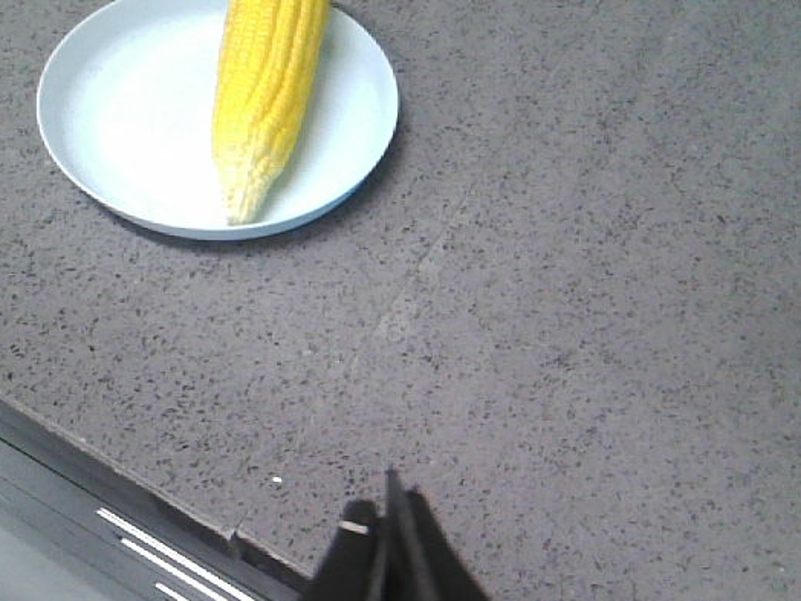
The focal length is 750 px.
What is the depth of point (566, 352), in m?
0.36
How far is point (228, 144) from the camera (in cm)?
36.5
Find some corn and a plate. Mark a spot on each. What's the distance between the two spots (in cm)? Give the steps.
Corn: at (274, 37), depth ≈ 38.0 cm
Plate: at (127, 83), depth ≈ 41.8 cm
Offset in the image plane ≈ 8.6 cm
Depth offset = 41.8 - 38.0 = 3.8 cm
Distance = sqrt(offset in the image plane^2 + depth offset^2) = sqrt(8.6^2 + 3.8^2) = 9.4 cm
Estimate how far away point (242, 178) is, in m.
0.36
